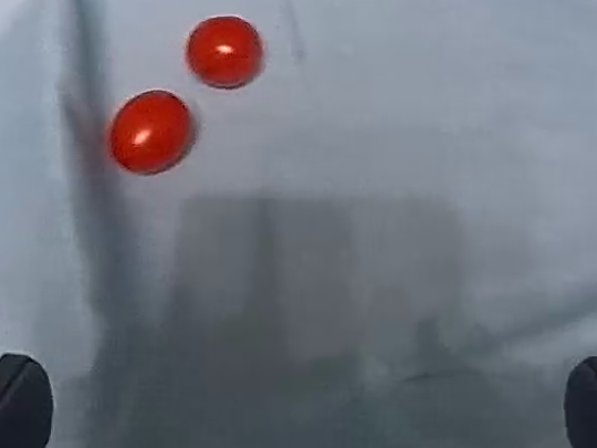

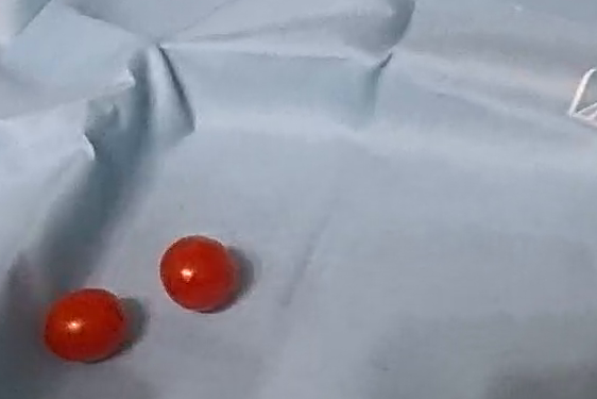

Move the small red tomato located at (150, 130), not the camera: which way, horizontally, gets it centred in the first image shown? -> Right.
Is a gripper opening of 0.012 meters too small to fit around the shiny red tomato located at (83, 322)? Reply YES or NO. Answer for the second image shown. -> YES.
